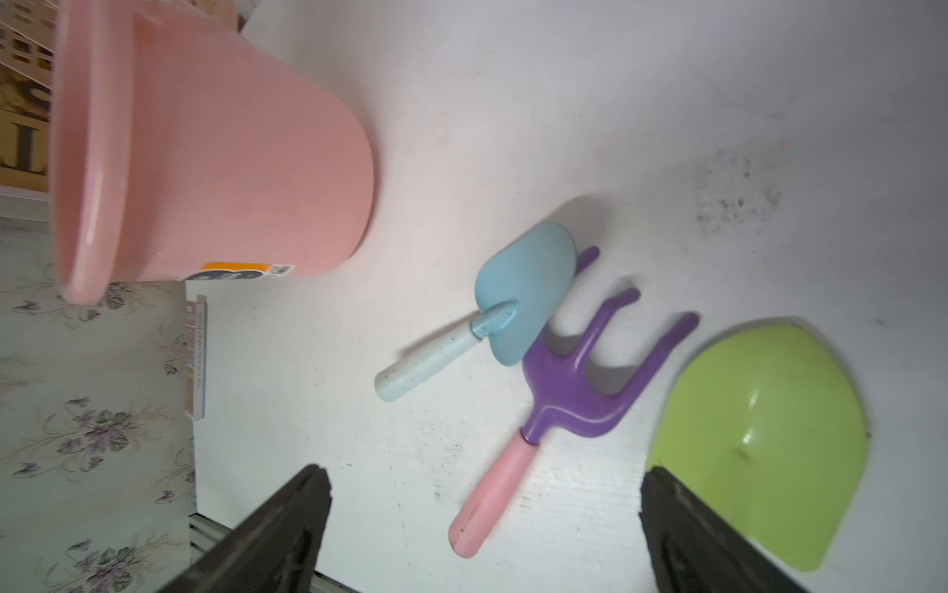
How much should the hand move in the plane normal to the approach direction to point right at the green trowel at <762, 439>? 133 millimetres right; 39 millimetres down
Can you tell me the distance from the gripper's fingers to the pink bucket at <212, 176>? Approximately 229 millimetres
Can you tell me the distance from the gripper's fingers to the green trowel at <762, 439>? Approximately 148 millimetres
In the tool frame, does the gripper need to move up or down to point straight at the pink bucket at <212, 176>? Up
